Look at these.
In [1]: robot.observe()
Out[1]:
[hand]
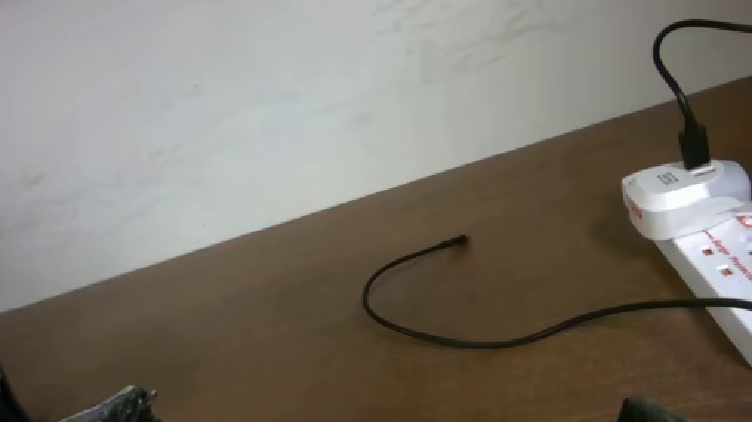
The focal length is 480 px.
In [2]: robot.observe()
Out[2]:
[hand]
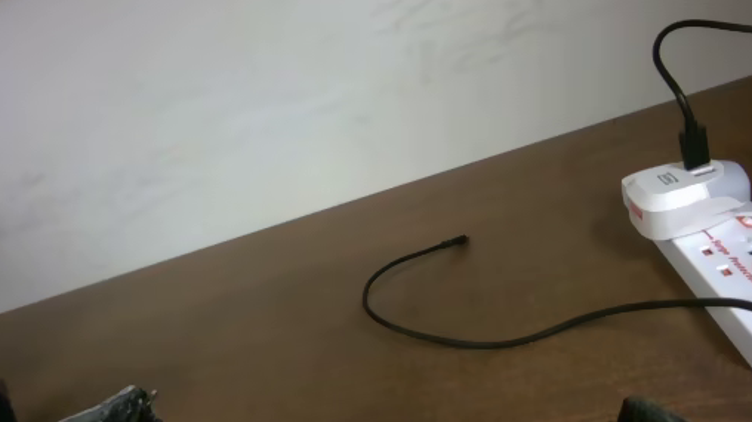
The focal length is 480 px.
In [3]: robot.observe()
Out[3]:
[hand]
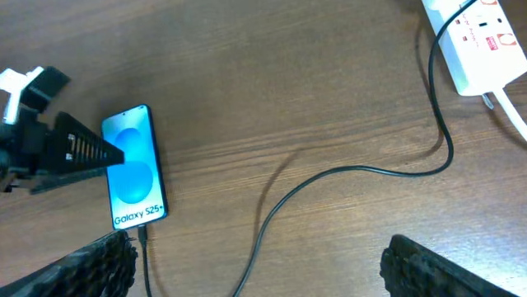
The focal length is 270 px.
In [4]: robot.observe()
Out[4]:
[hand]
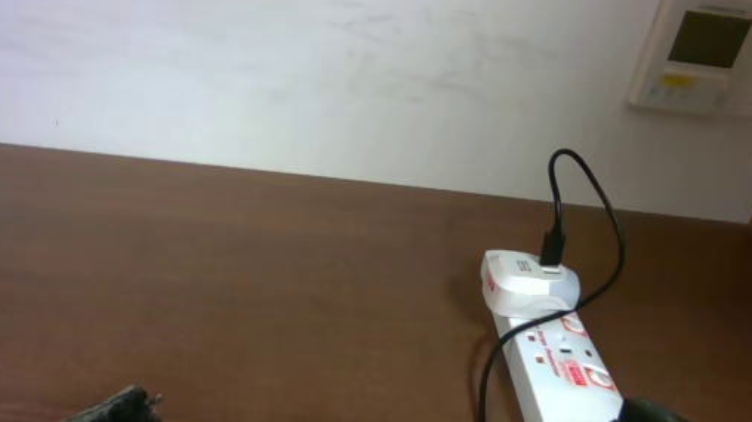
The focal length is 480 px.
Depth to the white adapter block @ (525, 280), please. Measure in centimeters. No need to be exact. It's 36 cm away.
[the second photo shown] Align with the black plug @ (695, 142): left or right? Right, that's it.
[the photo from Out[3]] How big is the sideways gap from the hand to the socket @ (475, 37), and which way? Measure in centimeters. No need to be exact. 24 cm to the right, approximately.
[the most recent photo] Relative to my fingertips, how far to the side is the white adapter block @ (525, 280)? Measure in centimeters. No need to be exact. 10 cm to the right.
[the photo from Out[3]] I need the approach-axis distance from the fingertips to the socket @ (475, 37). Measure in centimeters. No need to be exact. 25 cm more.
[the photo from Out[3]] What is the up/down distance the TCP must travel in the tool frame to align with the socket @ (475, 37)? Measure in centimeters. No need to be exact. Looks like 6 cm up.
